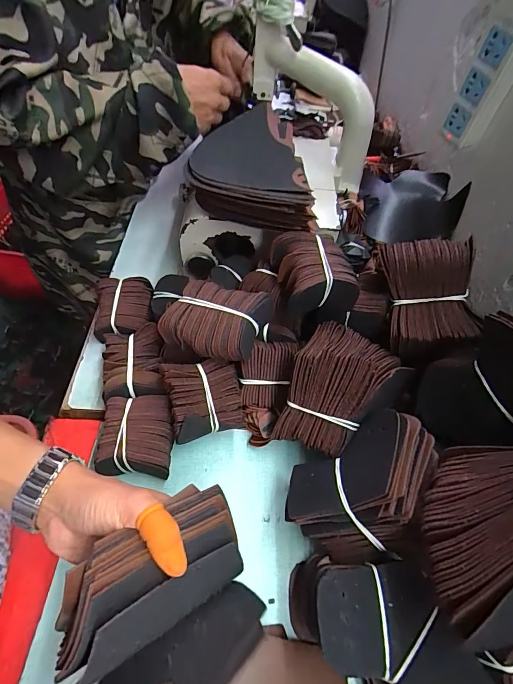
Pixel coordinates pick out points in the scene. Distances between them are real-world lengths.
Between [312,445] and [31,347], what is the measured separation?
1.402 m

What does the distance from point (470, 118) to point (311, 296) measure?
1.078ft

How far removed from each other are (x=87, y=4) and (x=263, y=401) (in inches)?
21.46

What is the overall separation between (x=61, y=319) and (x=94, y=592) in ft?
4.608

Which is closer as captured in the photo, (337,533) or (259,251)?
(337,533)

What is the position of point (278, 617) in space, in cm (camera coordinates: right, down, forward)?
(2.1, 26.4, 34.9)

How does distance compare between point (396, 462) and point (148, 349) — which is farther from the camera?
point (148, 349)

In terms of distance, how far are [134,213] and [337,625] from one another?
72.0cm

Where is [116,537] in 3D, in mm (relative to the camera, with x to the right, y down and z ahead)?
(-95, 132, 247)

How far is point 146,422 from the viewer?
40.5 cm

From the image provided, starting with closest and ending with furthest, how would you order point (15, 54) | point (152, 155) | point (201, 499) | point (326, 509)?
point (201, 499) → point (326, 509) → point (15, 54) → point (152, 155)

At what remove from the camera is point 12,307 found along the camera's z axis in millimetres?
1487

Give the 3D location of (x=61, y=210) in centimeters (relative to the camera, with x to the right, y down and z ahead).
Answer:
(-34.7, -23.5, 64.8)

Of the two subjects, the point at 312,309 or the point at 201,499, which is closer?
the point at 201,499

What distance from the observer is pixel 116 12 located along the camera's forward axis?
1.664 feet

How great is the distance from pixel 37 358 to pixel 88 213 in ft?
3.166

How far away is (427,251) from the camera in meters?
0.415

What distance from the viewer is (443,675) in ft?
0.871

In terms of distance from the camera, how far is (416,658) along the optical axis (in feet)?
0.893

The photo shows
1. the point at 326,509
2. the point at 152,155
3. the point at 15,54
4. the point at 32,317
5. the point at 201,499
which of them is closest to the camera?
the point at 201,499

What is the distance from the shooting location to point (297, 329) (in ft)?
1.477

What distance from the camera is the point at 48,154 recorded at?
0.488 metres

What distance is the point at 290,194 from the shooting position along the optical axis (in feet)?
1.326
